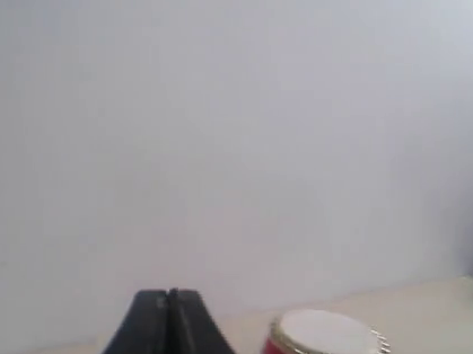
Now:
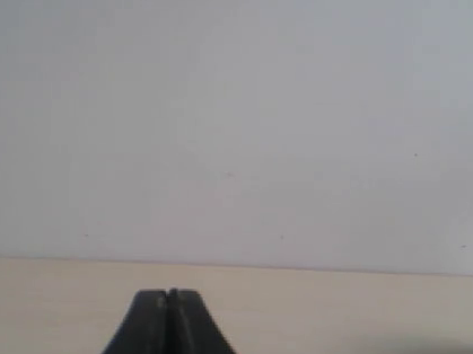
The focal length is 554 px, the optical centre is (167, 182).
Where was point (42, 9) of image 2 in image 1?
out of view
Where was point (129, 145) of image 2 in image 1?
out of view
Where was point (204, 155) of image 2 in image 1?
out of view
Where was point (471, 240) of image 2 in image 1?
[229, 284]
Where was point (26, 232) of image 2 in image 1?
out of view
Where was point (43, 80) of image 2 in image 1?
out of view
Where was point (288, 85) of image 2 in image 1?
[51, 173]
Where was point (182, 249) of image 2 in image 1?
out of view
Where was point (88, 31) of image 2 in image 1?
out of view
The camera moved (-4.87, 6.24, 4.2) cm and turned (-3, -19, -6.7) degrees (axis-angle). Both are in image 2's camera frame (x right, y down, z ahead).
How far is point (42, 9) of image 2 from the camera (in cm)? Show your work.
Match in image 1: out of view, so can't triangulate
Depth by eye: about 58.7 cm
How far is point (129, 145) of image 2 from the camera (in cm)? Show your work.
Match in image 1: out of view, so can't triangulate
Depth by eye: about 64.9 cm
